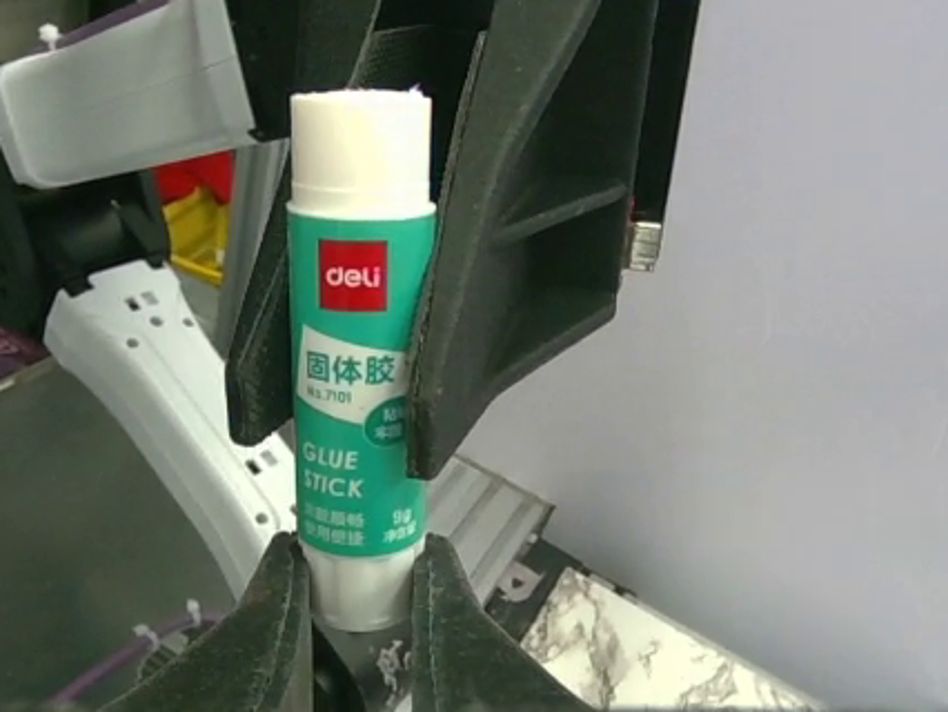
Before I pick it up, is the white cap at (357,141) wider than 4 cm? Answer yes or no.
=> no
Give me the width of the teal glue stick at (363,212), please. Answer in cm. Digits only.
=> 1.5
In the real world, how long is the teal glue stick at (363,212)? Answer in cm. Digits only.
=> 7.4
